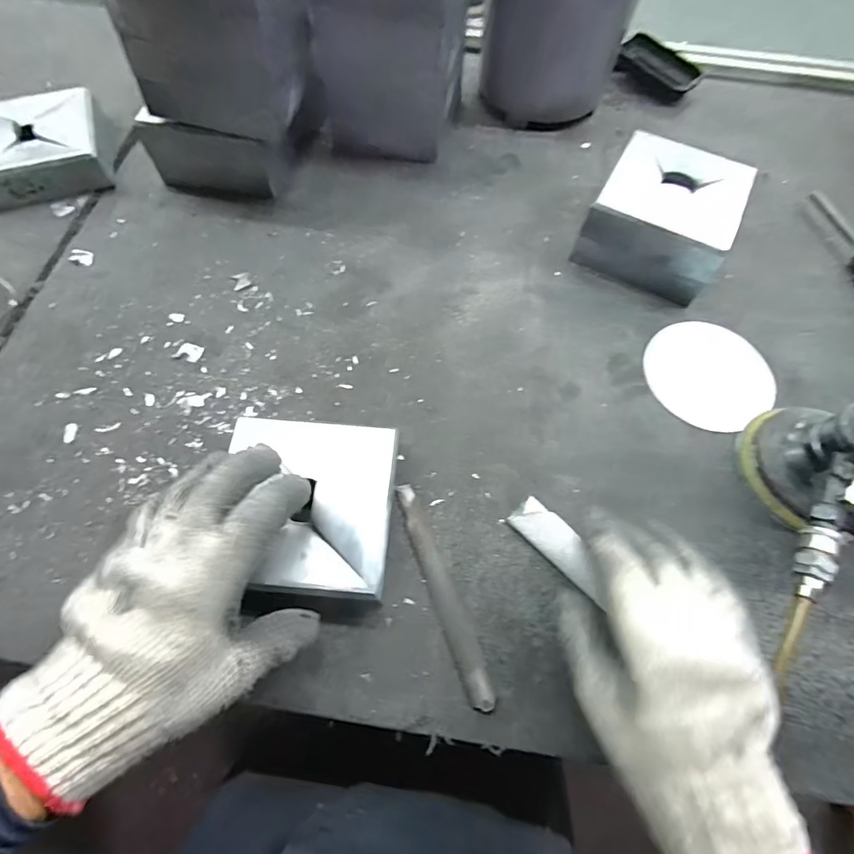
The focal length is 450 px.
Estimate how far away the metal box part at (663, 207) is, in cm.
46.4
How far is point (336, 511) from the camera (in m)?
0.323
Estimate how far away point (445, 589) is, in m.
0.339
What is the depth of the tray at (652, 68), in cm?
60.7
